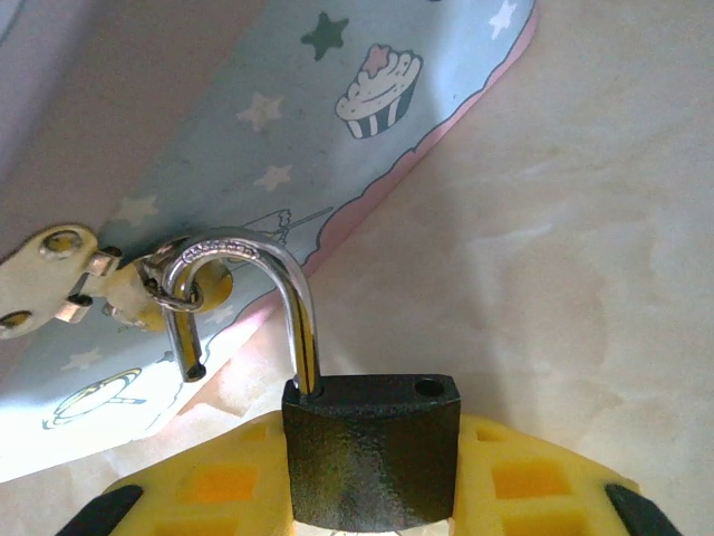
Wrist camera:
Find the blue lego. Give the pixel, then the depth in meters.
not visible

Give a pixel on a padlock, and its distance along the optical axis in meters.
x=374, y=447, 0.076 meters

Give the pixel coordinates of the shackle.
x=240, y=251

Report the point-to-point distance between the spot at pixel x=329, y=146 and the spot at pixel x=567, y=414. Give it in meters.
~0.068 meters

